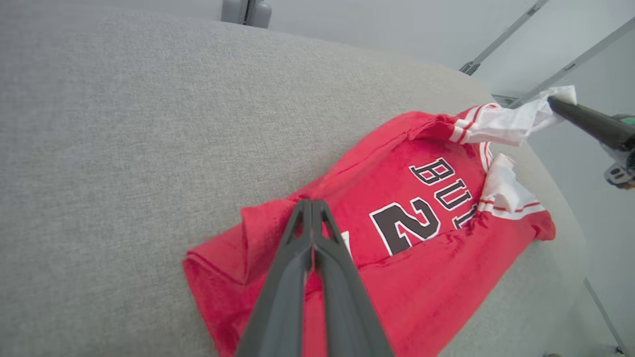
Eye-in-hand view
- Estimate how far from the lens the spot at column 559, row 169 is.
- 1001 mm
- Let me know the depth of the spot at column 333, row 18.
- 669 mm
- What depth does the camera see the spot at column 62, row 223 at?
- 130 mm
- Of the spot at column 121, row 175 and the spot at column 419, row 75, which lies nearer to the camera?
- the spot at column 121, row 175
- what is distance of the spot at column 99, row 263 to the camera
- 129 mm
